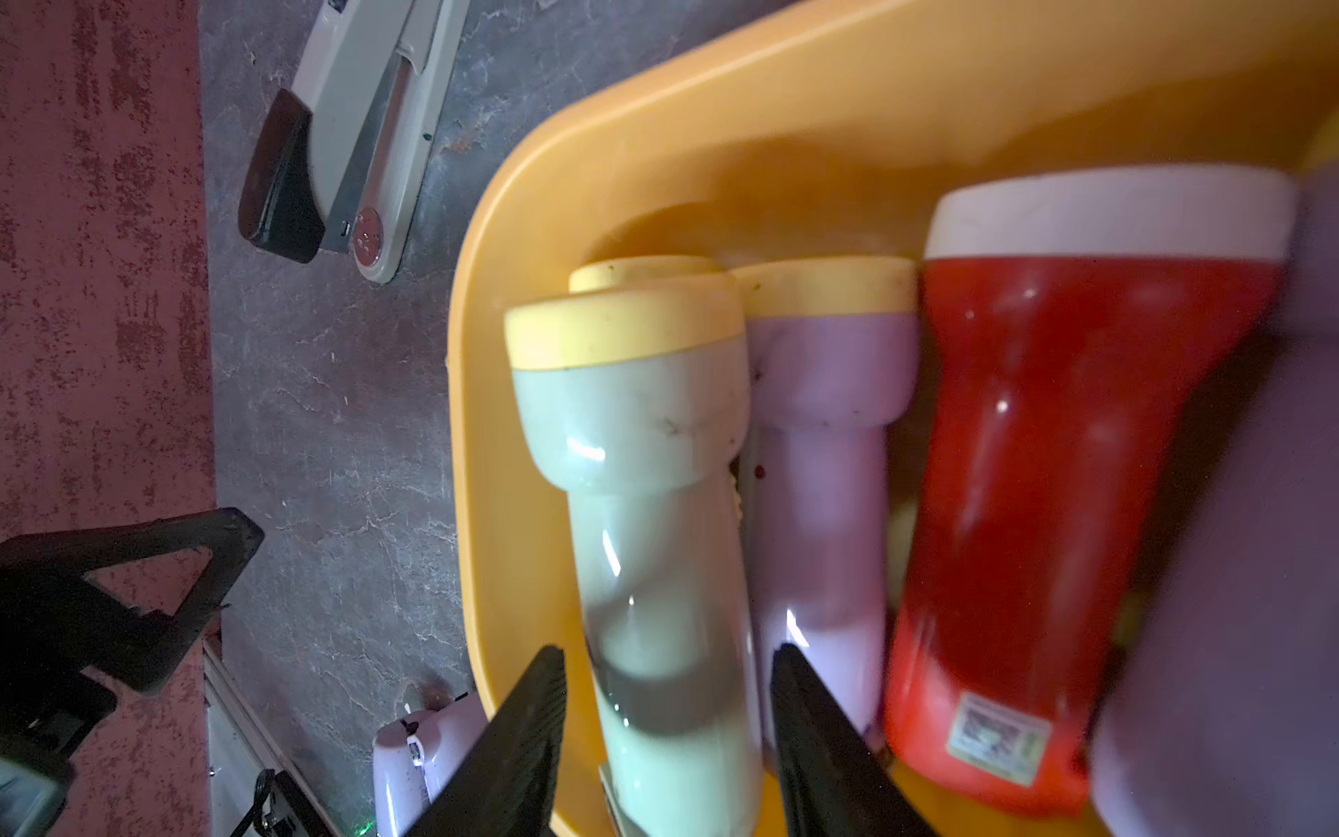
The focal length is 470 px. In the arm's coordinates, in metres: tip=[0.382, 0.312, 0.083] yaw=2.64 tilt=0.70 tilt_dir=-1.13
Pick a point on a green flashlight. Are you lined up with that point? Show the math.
Green flashlight: pixel (653, 508)
Where the gripper would land if lowered vertically: (664, 677)
Offset right in the image ≈ 0.003 m
Offset up in the image ≈ 0.036 m
Image right, in the arm's axes = (cos(yaw), sin(yaw)) = (cos(2.64), sin(2.64)) = (-0.877, 0.481)
Image up, in the arm's axes = (-sin(yaw), cos(yaw)) = (-0.481, -0.877)
Move = offset right · image right + offset up · image up = 0.003 · (-0.877, 0.481) + 0.036 · (-0.481, -0.877) = (-0.020, -0.030) m
New position = tip + move = (0.382, 0.312) + (-0.020, -0.030) = (0.362, 0.282) m
Distance to move = √((-0.020)² + (-0.030)²) = 0.036 m
Lined up (within 0.02 m)? 0.036 ≥ 0.02, so no
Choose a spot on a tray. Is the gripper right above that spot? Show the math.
Tray: pixel (724, 145)
Where the gripper would land if lowered vertically: (664, 677)
Offset right in the image ≈ 0.003 m
Offset up in the image ≈ 0.103 m
Image right, in the arm's axes = (cos(yaw), sin(yaw)) = (cos(2.64), sin(2.64)) = (-0.877, 0.481)
Image up, in the arm's axes = (-sin(yaw), cos(yaw)) = (-0.481, -0.877)
Move = offset right · image right + offset up · image up = 0.003 · (-0.877, 0.481) + 0.103 · (-0.481, -0.877) = (-0.052, -0.089) m
New position = tip + move = (0.382, 0.312) + (-0.052, -0.089) = (0.330, 0.223) m
Distance to move = √((-0.052)² + (-0.089)²) = 0.103 m
Lined up (within 0.02 m)? 0.103 ≥ 0.02, so no
